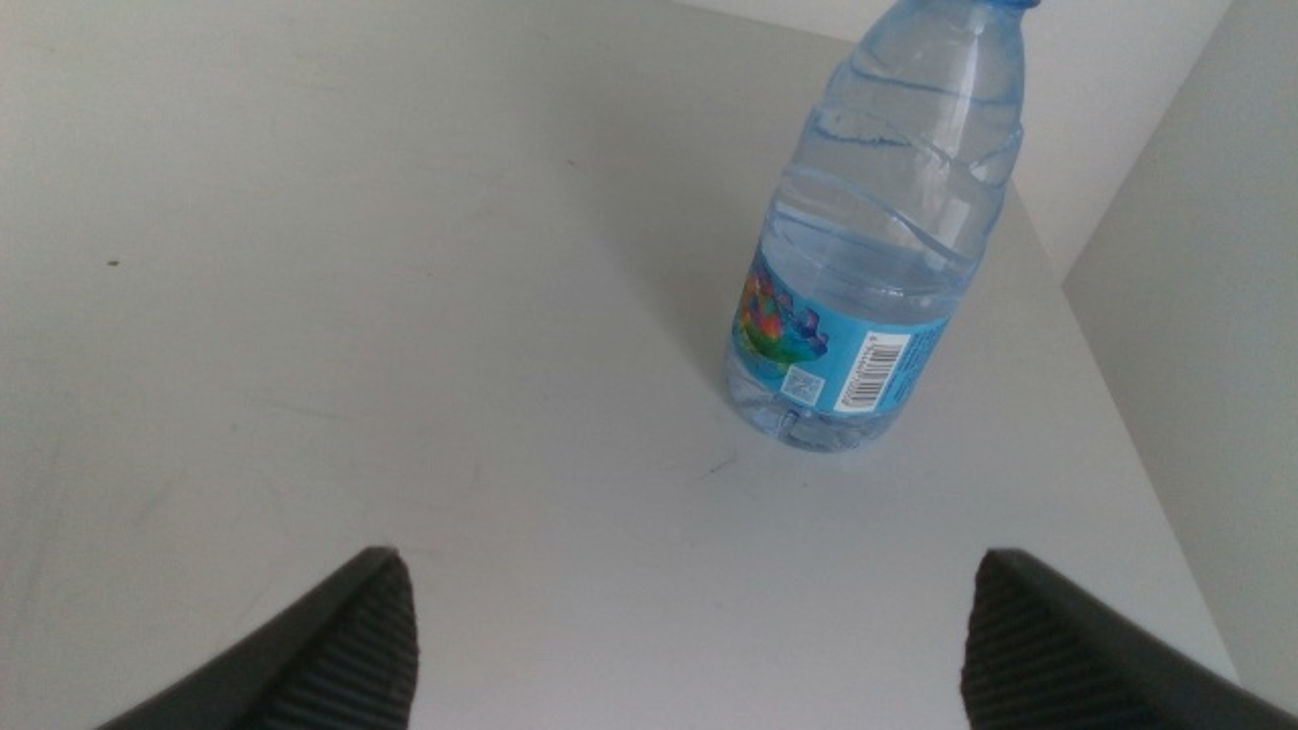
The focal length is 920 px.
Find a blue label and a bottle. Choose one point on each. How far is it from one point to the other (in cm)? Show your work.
Blue label: at (836, 361), depth ≈ 27.4 cm
Bottle: at (889, 191), depth ≈ 25.1 cm
Gap across the image ≈ 4.7 cm
Depth gap = 27.4 − 25.1 = 2.3 cm
Total distance = √(gap across the image² + depth gap²) = √(4.7² + 2.3²) = 5.2 cm
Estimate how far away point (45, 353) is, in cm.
27.5
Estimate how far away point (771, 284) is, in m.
0.28
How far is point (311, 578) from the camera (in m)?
0.24
